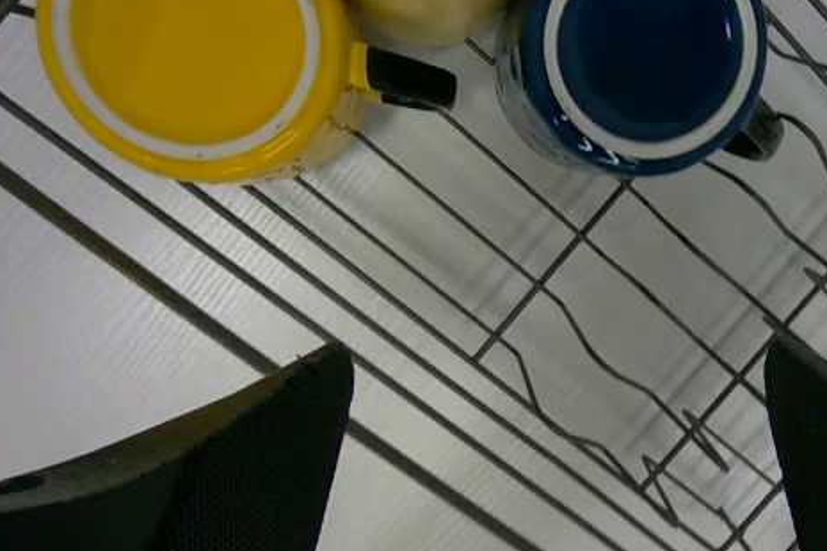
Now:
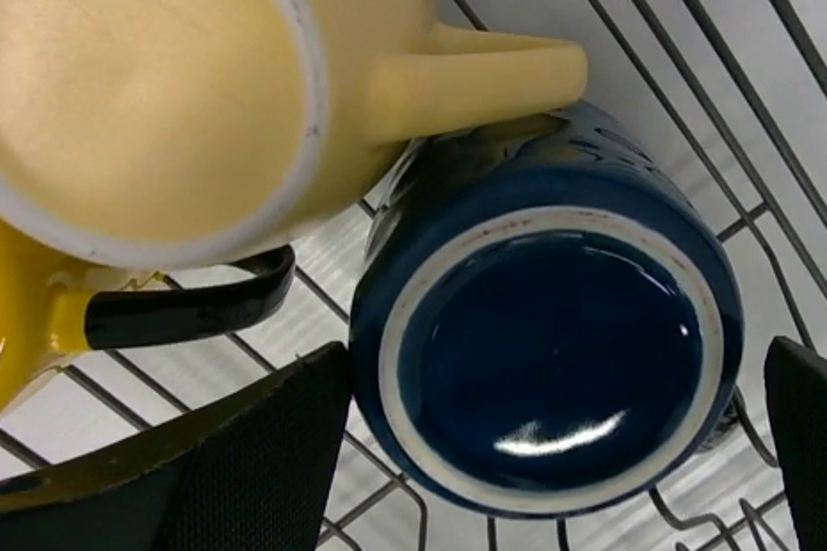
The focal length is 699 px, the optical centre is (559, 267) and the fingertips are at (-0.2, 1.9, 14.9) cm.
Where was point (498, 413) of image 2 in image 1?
[611, 95]
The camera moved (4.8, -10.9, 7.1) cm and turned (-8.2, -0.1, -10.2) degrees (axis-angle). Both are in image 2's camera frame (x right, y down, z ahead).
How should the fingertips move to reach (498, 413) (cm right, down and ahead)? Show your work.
Match in image 1: (611, 95)
Lens distortion: small
With the camera's turn undone = (611, 95) rotated by (8.2, 0.1, 10.2) degrees = (655, -2)
Parallax in y = -2 - 413 = -415 px
Pixels from centre = -2 - 267 = -269 px
Depth = (focal length * move down - pixels from centre * move ahead) / parallax = (699 * (-10.9) - (-269) * 7.1) / (-415) = (-7619.1 - (-1909.9)) / (-415) = -5709.2 / (-415) = 13.8 cm
Right of the camera = (x - centre x) * depth / focal length = (498 - 559) * 13.8 / 699 = -1.2 cm
Down from the camera = (y - centre y) * depth / focal length = (413 - 267) * 13.8 / 699 = 2.9 cm
From the fingertips = (right, down, depth) - fingertips = (-1.2, 2.9, 13.8) - (-0.2, 1.9, 14.9) = (-1.0, 1.0, -1.1) cm
Would the fingertips close on that exact spot? yes
